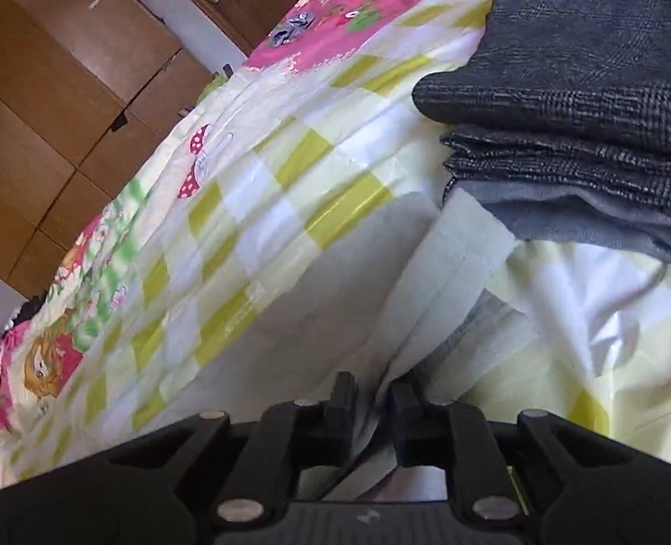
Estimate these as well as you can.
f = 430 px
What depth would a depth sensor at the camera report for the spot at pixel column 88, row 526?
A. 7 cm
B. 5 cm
B.
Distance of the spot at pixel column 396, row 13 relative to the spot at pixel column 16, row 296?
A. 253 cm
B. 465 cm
A.
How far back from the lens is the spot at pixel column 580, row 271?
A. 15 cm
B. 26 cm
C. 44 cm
A.
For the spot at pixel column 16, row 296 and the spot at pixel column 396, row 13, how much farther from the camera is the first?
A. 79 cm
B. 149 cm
B.
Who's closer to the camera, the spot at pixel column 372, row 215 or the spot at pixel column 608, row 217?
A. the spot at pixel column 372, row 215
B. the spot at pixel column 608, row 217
B.
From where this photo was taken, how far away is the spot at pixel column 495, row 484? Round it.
6 cm
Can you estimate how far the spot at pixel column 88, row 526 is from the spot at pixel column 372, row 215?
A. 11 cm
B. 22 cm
B.
